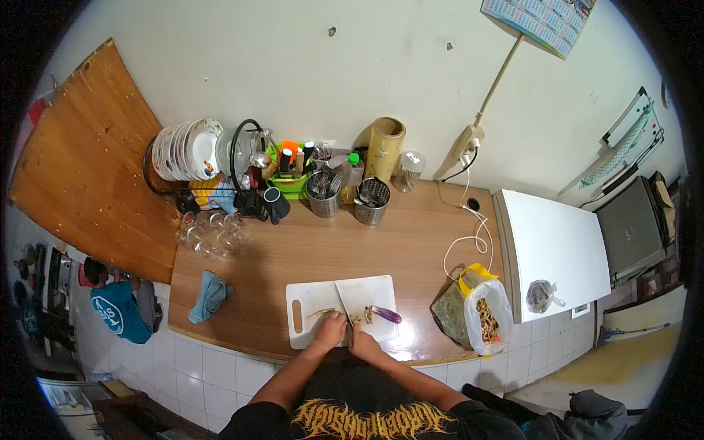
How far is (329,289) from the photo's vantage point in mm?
743

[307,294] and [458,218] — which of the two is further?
[458,218]

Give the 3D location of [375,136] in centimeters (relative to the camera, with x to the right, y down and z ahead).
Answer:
(7.3, -27.4, 61.4)

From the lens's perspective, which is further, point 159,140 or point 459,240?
point 459,240

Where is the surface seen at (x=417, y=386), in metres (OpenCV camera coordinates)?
(0.155, 0.357, 0.412)

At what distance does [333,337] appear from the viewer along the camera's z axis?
2.003 feet

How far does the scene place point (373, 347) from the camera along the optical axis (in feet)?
1.907

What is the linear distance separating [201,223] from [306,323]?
0.555m

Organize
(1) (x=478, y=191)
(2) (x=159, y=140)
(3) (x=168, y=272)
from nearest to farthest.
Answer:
(2) (x=159, y=140) → (3) (x=168, y=272) → (1) (x=478, y=191)

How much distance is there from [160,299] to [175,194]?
134.6 centimetres

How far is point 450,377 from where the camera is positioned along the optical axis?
1267 millimetres

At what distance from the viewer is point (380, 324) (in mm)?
706

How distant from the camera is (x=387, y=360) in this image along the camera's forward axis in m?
0.528

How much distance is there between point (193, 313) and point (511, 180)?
136.3 centimetres

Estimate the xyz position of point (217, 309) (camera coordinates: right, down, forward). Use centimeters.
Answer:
(-49.3, 29.3, 69.7)

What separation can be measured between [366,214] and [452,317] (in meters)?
0.462

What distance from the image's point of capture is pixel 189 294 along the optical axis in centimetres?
70.0

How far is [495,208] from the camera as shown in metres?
0.859

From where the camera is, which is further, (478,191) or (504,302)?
(478,191)

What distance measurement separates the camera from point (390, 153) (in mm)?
654

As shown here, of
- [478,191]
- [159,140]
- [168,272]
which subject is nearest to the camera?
[159,140]

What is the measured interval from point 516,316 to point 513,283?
0.135m

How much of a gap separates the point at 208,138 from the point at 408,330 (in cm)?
92.8
